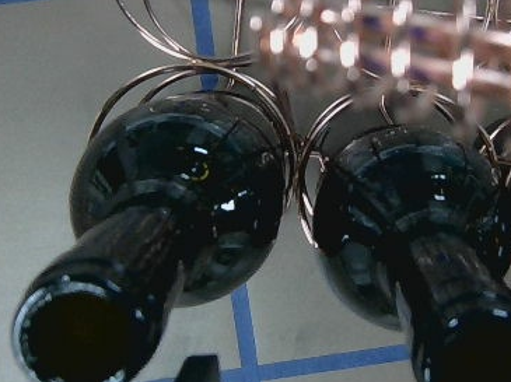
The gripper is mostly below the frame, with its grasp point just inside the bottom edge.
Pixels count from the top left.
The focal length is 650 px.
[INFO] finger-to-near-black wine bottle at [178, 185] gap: 0.077 metres
